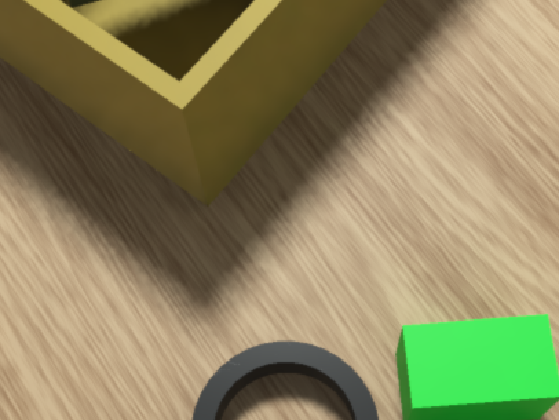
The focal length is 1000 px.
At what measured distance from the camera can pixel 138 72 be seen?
49.7cm

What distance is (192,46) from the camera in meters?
0.64

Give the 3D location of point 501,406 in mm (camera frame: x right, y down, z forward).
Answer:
(113, 100, 503)

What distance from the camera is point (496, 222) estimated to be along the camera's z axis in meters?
0.59

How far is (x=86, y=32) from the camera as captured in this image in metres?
0.51

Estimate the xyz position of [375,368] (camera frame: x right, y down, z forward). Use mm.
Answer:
(53, 88, 555)

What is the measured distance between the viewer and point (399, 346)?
0.53 metres

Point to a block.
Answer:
[477, 371]

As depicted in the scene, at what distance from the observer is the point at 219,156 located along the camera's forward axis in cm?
56.6

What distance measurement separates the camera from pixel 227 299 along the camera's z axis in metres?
0.57

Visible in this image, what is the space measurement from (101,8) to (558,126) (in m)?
0.30

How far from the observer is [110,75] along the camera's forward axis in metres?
0.52
